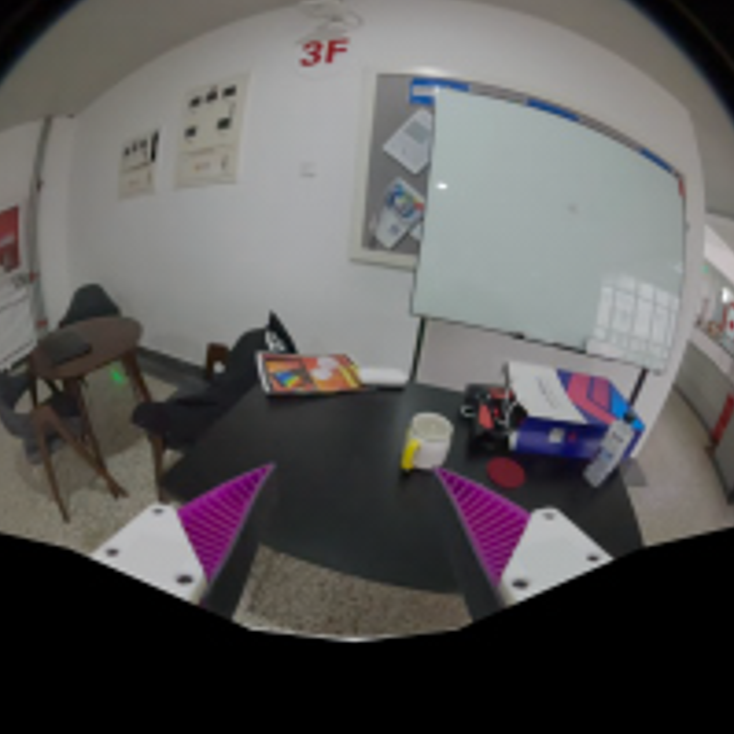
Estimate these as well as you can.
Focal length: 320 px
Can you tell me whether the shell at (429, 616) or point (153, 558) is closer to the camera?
There isn't a shell in this view.
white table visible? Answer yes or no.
no
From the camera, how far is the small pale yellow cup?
Close to 23.0 inches.
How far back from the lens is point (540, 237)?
Depth: 37.0 inches.
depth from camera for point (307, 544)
It's about 17.3 inches away.
